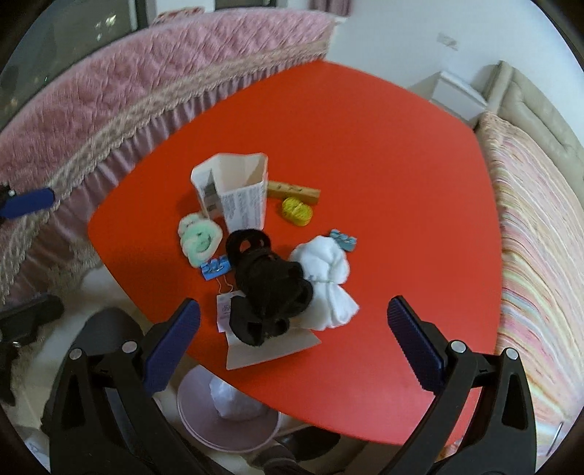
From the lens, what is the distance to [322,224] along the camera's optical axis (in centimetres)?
22.4

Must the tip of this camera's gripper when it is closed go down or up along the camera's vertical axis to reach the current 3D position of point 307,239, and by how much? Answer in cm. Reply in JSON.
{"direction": "up", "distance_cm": 3.4}

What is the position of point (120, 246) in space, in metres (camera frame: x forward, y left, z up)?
(0.192, 0.185, -0.010)

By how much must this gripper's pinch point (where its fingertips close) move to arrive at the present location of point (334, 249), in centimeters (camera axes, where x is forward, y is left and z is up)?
(3.6, -3.1, 2.7)

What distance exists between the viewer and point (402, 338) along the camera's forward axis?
88 mm

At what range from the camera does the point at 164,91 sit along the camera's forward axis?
259 mm

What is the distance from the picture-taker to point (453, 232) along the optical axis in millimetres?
236

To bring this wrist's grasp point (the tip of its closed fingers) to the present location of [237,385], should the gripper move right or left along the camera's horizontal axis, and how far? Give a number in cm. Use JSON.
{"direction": "left", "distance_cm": 4.3}

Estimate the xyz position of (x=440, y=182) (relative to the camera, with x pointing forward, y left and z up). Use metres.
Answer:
(0.280, -0.226, 0.083)

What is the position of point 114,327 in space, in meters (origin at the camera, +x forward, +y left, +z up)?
(0.248, 0.277, -0.140)

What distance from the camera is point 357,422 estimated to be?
13.3cm

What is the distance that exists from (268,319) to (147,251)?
0.506 ft

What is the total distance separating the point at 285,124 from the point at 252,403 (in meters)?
0.630

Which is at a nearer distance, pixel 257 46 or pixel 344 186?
pixel 344 186

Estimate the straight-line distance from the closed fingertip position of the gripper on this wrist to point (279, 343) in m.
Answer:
0.043

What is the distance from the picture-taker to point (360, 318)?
0.180 meters

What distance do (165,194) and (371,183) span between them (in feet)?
0.818

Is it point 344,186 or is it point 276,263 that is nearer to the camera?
point 276,263

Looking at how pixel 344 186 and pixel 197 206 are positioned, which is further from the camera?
pixel 344 186

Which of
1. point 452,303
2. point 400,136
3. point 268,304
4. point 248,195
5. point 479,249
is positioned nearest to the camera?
point 268,304

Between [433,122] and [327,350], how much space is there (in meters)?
0.515

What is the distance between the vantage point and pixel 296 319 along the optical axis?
0.513 feet

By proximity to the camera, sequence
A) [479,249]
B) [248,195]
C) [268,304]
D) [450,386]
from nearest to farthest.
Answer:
[450,386] < [268,304] < [248,195] < [479,249]

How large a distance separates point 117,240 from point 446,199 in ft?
1.394

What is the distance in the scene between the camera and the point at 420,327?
3.01 inches

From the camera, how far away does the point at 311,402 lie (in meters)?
0.142

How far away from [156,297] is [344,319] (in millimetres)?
162
